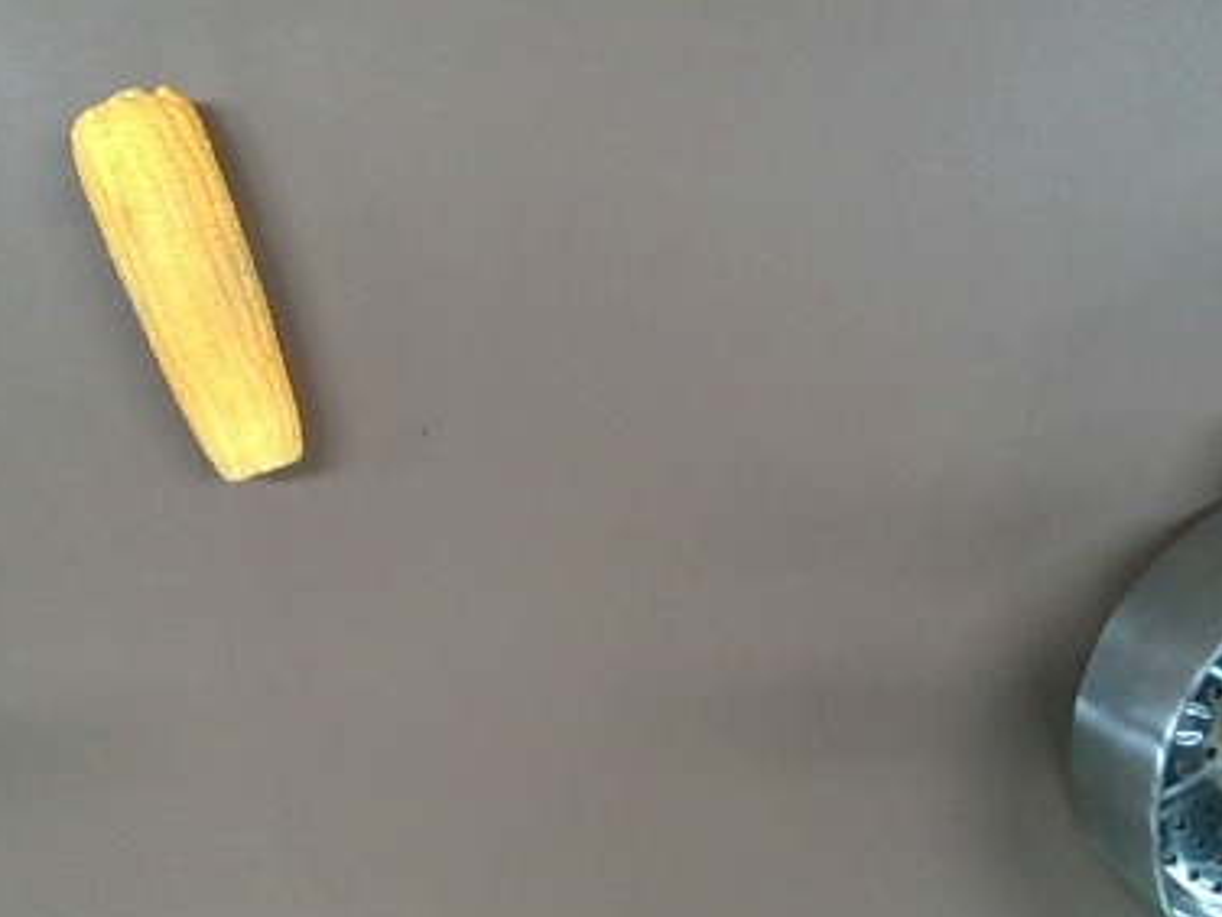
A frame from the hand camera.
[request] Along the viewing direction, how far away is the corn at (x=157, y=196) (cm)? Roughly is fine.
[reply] 47 cm
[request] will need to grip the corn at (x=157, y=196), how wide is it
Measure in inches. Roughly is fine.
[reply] 2 in
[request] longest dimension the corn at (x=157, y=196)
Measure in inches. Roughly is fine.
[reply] 6 in
